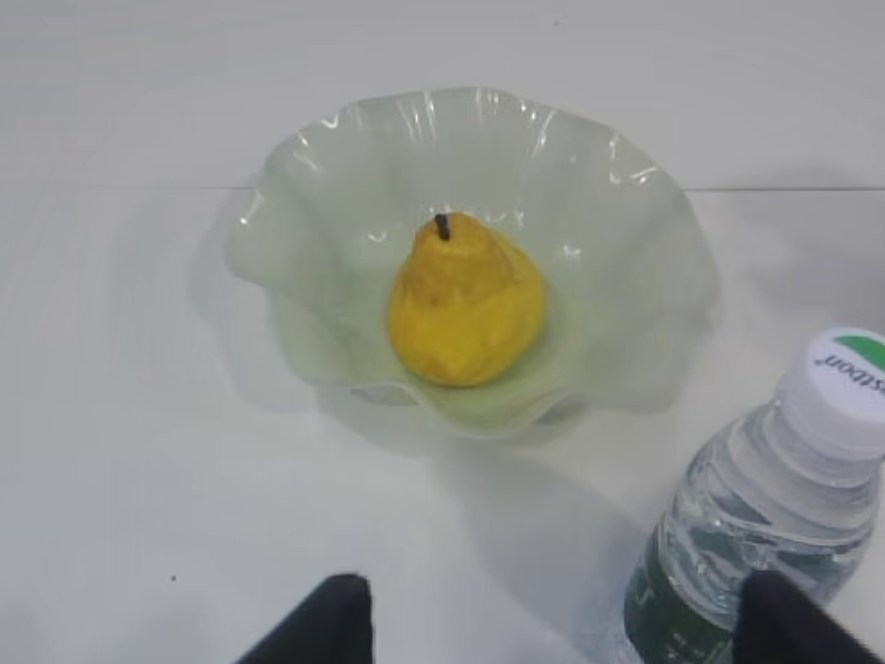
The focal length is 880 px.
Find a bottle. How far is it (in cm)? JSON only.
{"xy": [779, 493], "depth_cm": 24.1}
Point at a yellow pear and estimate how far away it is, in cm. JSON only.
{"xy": [468, 301], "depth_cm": 36.9}
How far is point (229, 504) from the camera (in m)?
0.367
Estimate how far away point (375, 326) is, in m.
0.428
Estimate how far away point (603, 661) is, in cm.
34.8
